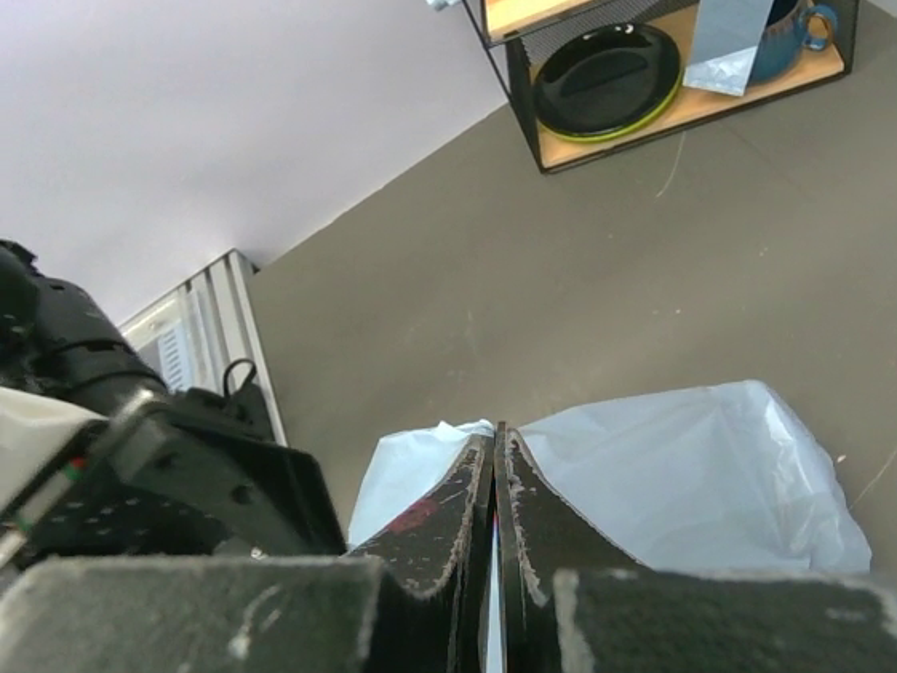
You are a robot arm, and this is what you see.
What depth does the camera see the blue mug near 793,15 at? 52.2 cm
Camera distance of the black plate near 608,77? 62.8 cm
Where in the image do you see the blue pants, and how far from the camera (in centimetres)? I'd need a view that shows the blue pants, and this one doesn't.
